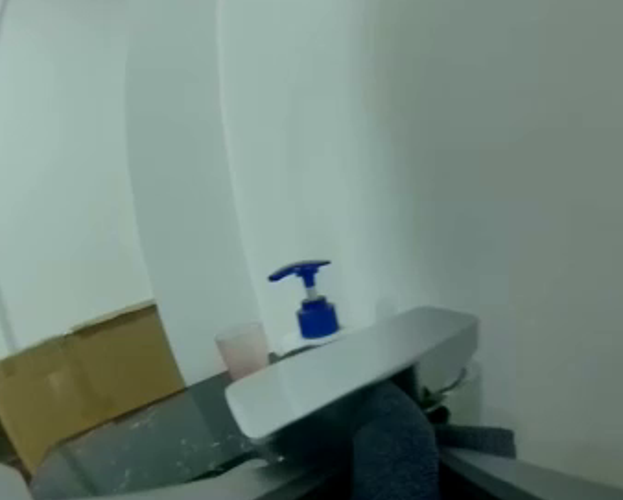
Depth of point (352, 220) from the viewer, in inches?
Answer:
10 in.
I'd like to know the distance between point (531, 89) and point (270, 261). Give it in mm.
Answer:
435 mm.
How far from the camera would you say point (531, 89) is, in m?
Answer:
0.10 m.
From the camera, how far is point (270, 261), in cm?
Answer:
49 cm.
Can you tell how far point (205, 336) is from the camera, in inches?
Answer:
23 in.
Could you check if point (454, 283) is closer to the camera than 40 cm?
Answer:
Yes.
